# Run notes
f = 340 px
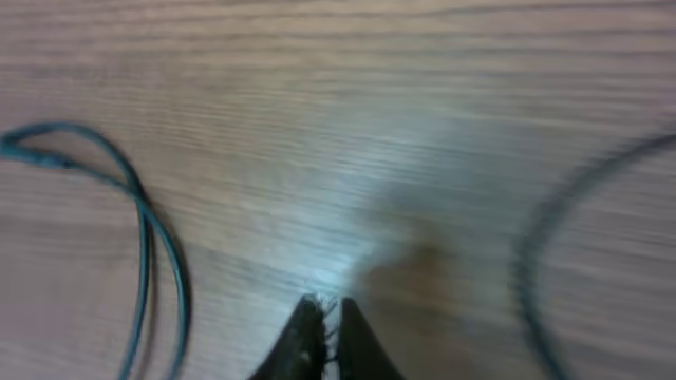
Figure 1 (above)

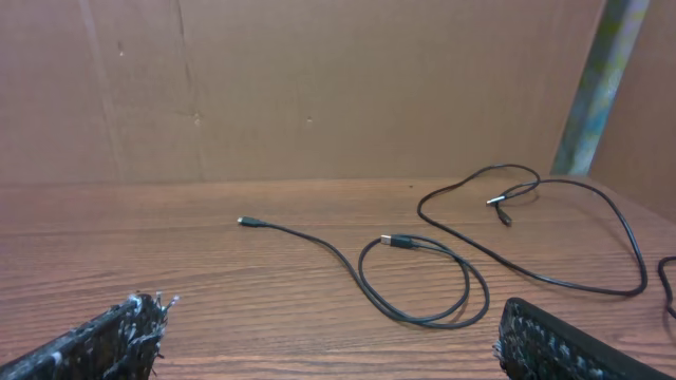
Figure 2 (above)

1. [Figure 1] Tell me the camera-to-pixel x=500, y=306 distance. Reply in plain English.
The camera is 13.3 cm from pixel x=500, y=306.
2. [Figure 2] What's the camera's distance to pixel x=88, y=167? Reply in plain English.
It's 60.5 cm away.
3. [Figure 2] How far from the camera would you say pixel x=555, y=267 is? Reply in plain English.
It's about 40.7 cm away.
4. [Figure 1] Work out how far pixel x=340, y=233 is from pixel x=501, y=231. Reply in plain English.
I get 6.5 cm.
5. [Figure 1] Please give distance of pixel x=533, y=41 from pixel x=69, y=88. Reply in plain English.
Roughly 23.2 cm.
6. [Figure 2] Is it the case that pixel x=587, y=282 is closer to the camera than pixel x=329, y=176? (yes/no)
Yes
